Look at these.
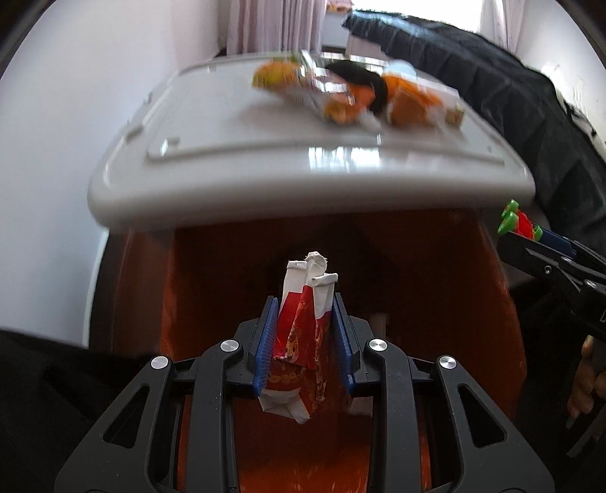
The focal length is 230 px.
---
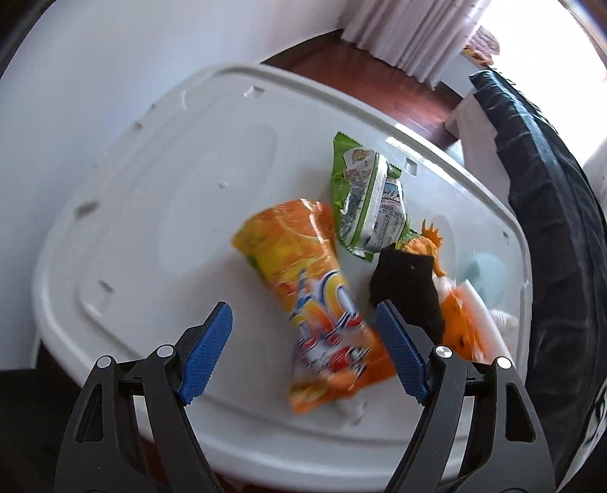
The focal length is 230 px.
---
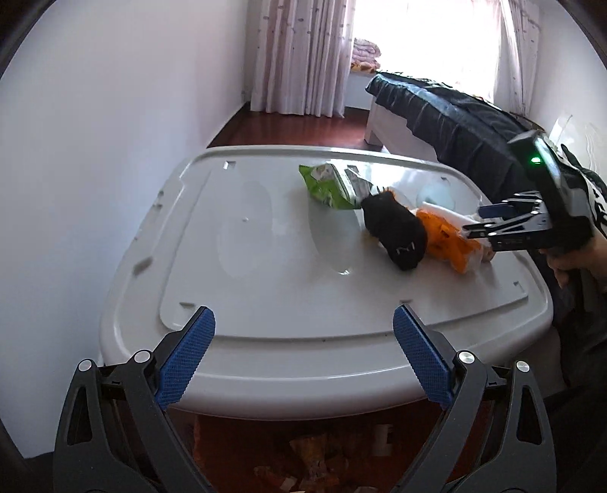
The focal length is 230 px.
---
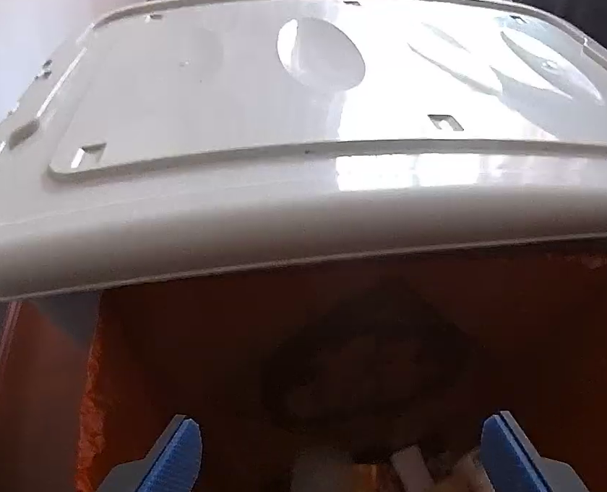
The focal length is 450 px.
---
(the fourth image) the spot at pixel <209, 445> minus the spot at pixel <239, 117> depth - 0.056 metres
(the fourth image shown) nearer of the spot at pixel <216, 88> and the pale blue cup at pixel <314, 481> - The spot at pixel <216, 88>
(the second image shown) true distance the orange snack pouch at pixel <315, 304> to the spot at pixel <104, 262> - 0.174 metres
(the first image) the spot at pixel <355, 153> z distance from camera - 0.208 metres
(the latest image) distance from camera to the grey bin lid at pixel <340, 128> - 0.267 metres
